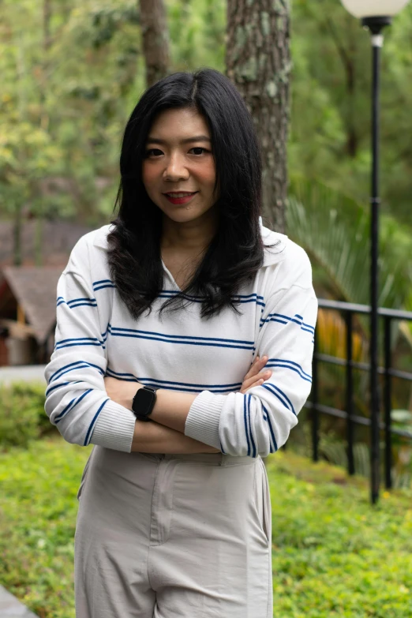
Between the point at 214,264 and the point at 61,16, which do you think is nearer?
the point at 214,264

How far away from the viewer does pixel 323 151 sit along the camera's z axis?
14742mm

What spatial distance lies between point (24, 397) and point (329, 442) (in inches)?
109

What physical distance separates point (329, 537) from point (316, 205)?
3.46 m

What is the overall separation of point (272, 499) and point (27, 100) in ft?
77.8

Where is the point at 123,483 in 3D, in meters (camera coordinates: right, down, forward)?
(-0.18, 0.39, 1.81)

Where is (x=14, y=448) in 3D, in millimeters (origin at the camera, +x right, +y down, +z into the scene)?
(-1506, 1099, 6387)

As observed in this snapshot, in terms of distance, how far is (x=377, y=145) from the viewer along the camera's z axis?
4.83m

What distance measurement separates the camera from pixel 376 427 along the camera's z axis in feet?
16.2

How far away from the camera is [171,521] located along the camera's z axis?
5.79ft

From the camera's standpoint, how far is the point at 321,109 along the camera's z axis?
1434 centimetres

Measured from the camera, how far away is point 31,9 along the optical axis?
27.2 metres

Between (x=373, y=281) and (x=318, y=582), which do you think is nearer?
(x=318, y=582)

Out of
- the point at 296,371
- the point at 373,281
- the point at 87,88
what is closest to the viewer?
the point at 296,371

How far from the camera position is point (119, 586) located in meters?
1.79

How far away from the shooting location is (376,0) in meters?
4.60

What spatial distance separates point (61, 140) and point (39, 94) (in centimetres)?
167

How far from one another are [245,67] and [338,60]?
1220cm

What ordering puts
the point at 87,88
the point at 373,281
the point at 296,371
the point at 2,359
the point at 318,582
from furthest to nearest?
1. the point at 2,359
2. the point at 87,88
3. the point at 373,281
4. the point at 318,582
5. the point at 296,371

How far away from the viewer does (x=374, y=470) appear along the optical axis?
4.82 metres

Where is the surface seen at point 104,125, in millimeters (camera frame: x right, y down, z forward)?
(-1821, -3302, 14578)

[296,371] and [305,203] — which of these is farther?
[305,203]

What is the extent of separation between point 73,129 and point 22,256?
583cm
